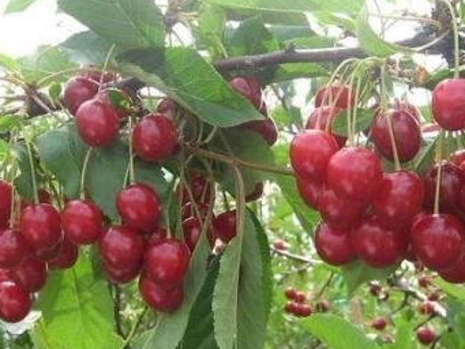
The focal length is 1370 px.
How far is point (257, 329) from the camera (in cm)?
54.9
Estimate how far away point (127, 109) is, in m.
0.578
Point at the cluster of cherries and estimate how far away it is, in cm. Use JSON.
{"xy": [434, 195], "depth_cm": 52.0}
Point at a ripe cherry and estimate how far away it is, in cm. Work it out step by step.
Position in the image: (312, 154)
Opposite edges: (304, 177), (319, 131)
Size in pixels = sqrt((319 - 304)^2 + (177 - 131)^2) = 48 px
True size: about 1.8 cm
Distance = focal length * true size / size in pixels = 1370 * 1.8 / 48 = 51.4 cm
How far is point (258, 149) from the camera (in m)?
0.579
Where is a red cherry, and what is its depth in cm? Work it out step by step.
Position in the image: (438, 240)
Opposite edges: (430, 216), (446, 266)
Size in pixels = sqrt((446 - 430)^2 + (266 - 216)^2) = 52 px
True size: about 1.9 cm
Distance = focal length * true size / size in pixels = 1370 * 1.9 / 52 = 50.1 cm
